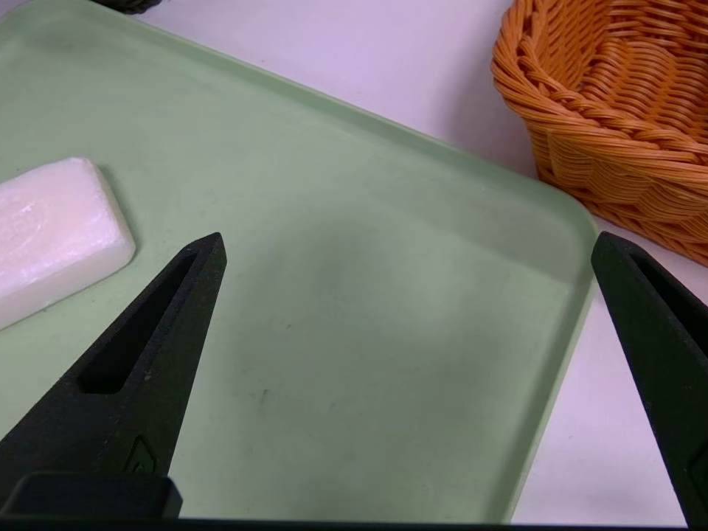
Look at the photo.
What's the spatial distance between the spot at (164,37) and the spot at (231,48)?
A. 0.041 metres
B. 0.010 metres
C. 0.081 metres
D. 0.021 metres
A
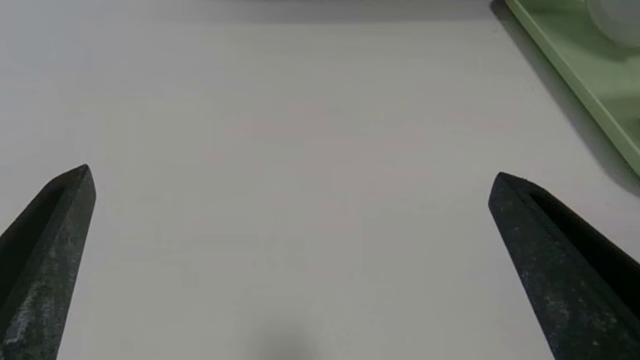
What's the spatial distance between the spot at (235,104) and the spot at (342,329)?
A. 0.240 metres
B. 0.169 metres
B
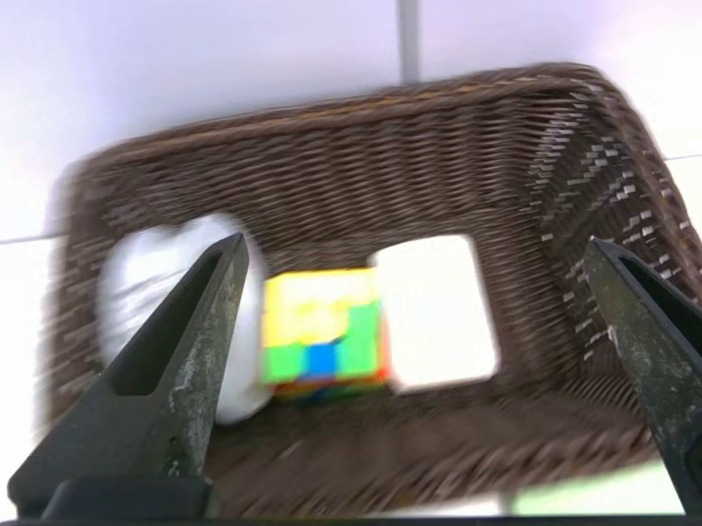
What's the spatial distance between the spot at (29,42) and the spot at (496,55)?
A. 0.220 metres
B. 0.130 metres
A
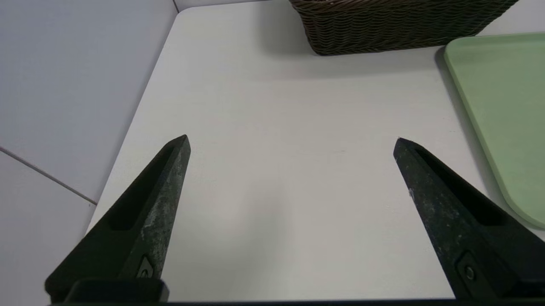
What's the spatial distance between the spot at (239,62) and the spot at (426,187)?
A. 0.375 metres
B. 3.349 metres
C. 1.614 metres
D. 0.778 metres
A
